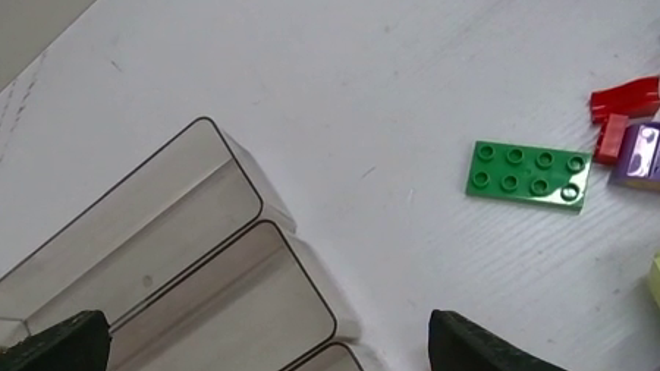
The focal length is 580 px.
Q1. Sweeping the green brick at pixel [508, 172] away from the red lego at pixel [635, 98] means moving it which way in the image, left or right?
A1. Left

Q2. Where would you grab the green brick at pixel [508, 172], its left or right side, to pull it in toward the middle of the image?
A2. Left

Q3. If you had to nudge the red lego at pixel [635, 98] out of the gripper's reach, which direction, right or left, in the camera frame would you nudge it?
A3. Right

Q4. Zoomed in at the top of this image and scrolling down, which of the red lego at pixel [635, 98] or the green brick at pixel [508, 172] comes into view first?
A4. The red lego

